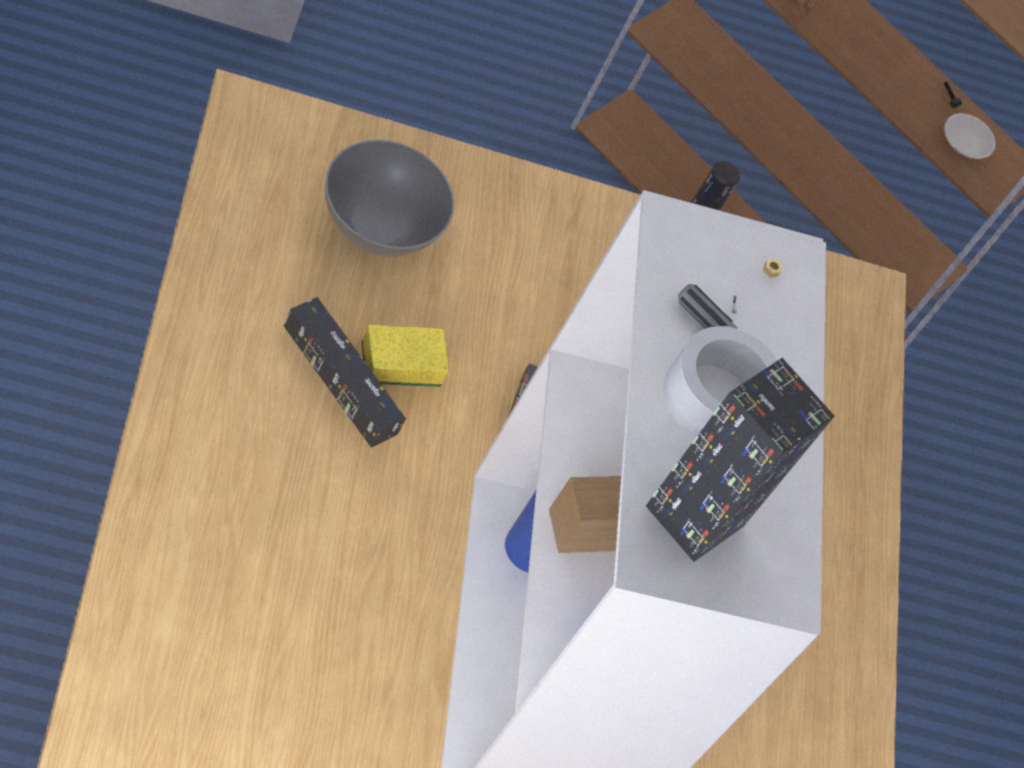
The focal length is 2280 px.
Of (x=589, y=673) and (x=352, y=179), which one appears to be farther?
(x=352, y=179)

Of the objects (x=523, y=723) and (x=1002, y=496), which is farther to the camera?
(x=1002, y=496)

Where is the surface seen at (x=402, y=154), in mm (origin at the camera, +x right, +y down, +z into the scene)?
(-142, -297, 2959)

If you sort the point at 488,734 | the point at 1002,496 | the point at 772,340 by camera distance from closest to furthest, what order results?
the point at 772,340 < the point at 488,734 < the point at 1002,496

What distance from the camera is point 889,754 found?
2774 millimetres

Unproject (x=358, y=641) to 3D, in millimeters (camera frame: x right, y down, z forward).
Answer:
(-177, 297, 2634)

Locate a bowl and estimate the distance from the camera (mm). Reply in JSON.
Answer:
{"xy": [388, 197], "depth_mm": 2976}

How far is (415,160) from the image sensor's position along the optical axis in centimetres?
295.9

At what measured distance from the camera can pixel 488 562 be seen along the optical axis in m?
2.734

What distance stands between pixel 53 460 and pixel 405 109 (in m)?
0.989

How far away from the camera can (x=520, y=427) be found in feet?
8.831

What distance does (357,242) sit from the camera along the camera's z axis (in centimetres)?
286.8

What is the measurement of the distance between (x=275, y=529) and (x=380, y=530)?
0.128 metres

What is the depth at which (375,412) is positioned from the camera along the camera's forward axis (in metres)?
2.755

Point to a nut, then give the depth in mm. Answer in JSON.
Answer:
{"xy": [774, 265], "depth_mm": 2315}

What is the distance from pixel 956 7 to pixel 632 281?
248.2 centimetres

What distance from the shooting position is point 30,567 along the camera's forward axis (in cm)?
341.6

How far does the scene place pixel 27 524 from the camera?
135.89 inches

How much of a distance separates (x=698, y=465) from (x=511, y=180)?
3.620ft
